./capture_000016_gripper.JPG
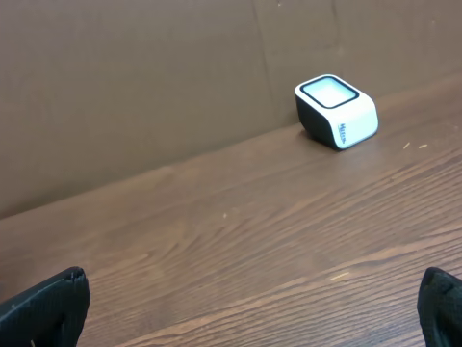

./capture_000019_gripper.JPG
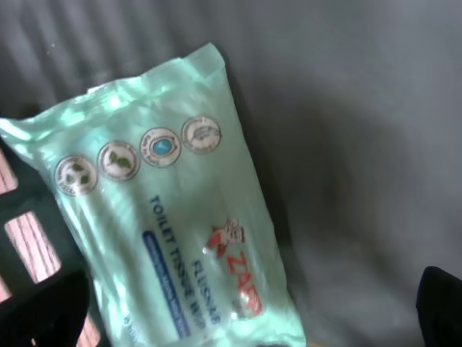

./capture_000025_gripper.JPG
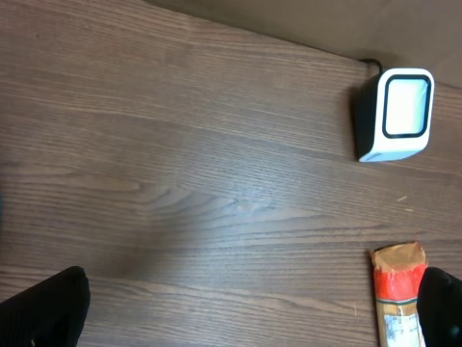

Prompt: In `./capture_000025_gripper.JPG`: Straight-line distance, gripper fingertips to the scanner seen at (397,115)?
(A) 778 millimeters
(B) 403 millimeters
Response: B

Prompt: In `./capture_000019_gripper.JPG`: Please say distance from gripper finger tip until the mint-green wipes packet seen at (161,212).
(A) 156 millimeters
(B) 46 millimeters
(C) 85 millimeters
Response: B

